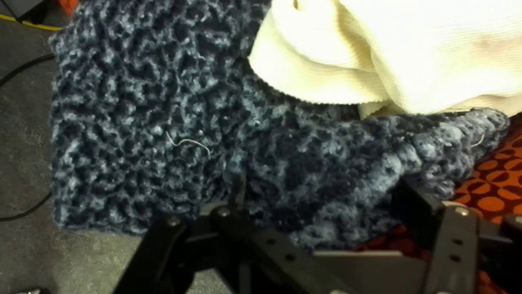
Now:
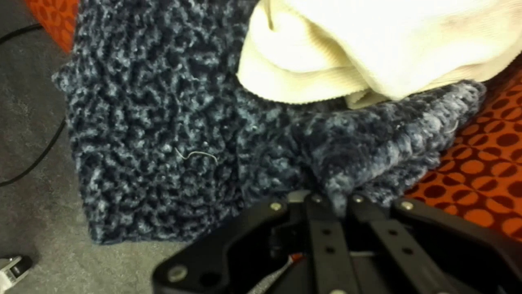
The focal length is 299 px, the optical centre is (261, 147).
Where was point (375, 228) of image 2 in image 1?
on the gripper
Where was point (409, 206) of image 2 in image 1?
on the gripper
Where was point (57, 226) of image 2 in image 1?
[74, 256]
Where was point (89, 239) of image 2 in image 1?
[107, 267]
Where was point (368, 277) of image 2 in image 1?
on the gripper
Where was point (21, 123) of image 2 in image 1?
[34, 154]
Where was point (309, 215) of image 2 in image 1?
on the gripper
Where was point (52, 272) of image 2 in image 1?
out of view
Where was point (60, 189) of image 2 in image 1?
hidden
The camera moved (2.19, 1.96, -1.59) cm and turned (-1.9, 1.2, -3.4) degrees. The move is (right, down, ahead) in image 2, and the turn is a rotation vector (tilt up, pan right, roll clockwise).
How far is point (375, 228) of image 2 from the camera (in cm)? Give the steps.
Match in image 1: it moves with the camera, so can't triangulate
Depth ~ 9.9 cm
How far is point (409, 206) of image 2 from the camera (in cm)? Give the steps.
Match in image 1: it moves with the camera, so can't triangulate
Depth ~ 11.9 cm
